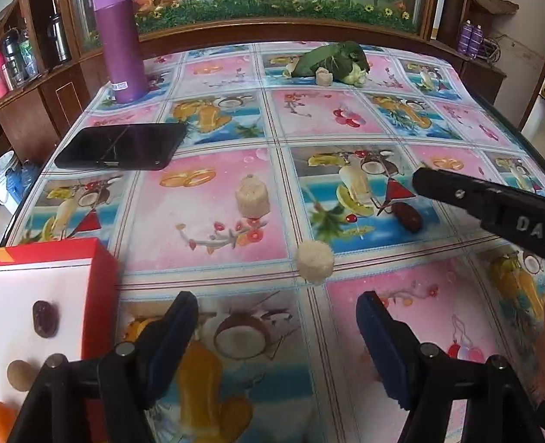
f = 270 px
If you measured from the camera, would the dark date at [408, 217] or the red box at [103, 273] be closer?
the red box
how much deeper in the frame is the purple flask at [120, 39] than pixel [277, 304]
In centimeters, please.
11.8 centimetres
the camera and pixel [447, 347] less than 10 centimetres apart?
nope
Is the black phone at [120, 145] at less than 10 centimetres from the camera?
nope
